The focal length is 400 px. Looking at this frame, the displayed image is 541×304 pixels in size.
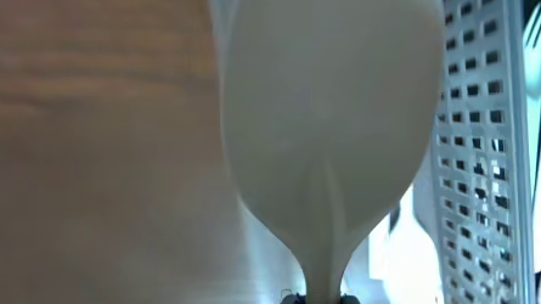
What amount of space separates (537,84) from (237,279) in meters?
0.23

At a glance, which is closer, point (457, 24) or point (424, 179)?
point (457, 24)

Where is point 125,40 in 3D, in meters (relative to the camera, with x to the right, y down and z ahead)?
(-0.087, -0.067, 0.255)

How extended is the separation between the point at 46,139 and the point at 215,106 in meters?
0.11

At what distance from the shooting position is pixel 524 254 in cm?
16.6

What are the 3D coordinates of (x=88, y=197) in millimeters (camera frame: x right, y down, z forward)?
(-115, 30, 264)

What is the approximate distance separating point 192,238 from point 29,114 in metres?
0.12

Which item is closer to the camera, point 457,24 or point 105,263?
point 457,24

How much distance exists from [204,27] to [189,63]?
24mm

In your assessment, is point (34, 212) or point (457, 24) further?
point (34, 212)

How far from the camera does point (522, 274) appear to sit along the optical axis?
0.547 ft

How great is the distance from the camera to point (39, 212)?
26.6 centimetres

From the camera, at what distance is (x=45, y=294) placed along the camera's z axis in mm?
270

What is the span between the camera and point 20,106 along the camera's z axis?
10.26 inches

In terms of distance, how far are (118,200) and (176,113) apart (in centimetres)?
6.7

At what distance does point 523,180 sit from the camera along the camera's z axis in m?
0.16

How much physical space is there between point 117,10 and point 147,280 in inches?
6.72

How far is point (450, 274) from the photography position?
0.24m

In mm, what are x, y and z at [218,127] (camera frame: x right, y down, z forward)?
(-32, -15, 256)

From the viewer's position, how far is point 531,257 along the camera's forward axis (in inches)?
6.52

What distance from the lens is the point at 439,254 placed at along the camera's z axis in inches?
10.08
